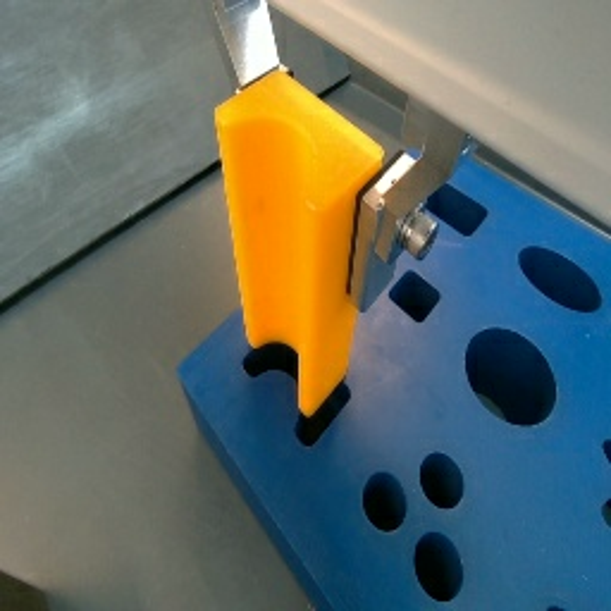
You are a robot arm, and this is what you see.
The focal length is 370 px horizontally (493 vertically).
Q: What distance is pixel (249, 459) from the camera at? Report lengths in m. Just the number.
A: 0.167
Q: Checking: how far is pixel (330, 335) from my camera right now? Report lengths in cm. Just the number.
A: 14.6
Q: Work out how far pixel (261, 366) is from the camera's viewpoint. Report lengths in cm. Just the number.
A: 20.6
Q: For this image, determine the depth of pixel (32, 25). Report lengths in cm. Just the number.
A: 29.4
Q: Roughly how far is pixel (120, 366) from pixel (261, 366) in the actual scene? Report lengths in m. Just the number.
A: 0.111
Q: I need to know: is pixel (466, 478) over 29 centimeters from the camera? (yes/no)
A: no
